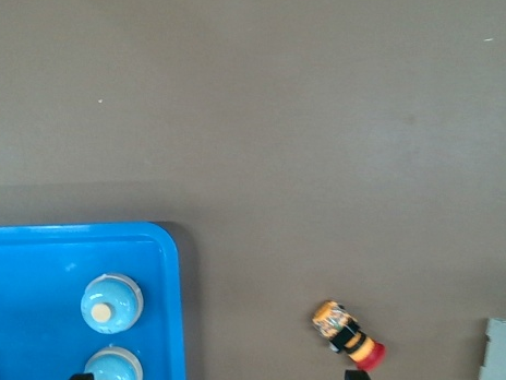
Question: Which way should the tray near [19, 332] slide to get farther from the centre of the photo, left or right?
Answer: left

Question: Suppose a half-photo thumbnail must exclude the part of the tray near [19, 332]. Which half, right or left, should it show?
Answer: right

